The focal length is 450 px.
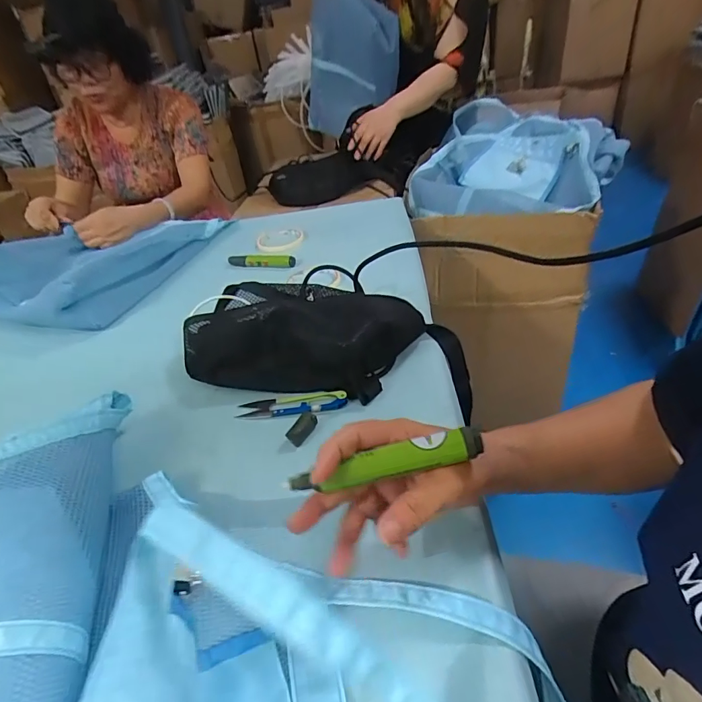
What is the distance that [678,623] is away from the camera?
0.219m

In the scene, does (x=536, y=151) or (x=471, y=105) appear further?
(x=471, y=105)

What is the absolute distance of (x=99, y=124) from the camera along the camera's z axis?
105.1cm

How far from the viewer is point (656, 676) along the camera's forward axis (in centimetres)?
23.6

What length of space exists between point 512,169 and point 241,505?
97.6cm

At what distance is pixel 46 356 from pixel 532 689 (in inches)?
26.09

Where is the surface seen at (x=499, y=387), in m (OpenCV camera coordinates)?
(0.424, 0.105, 1.278)

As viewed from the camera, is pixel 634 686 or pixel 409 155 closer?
pixel 634 686

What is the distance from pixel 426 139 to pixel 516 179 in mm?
333

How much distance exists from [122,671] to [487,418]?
124.2 cm

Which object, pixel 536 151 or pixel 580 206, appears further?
pixel 536 151

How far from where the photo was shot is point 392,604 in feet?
0.958

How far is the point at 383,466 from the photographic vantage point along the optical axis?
0.263 meters

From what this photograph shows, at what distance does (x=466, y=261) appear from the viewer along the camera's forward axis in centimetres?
93.0

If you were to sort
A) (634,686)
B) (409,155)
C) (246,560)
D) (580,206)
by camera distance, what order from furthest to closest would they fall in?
(409,155) → (580,206) → (634,686) → (246,560)

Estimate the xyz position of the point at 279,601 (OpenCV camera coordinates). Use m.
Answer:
(-0.033, 0.115, 0.206)

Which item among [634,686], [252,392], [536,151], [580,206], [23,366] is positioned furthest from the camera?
[536,151]

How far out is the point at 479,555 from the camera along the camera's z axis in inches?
12.64

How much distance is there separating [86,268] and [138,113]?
568 millimetres

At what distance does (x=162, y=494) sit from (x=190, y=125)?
3.149 feet

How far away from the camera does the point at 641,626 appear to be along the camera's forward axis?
249 millimetres

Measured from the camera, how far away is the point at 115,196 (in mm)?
1147

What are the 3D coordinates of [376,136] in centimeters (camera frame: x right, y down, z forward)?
(6.1, -50.5, 105.0)
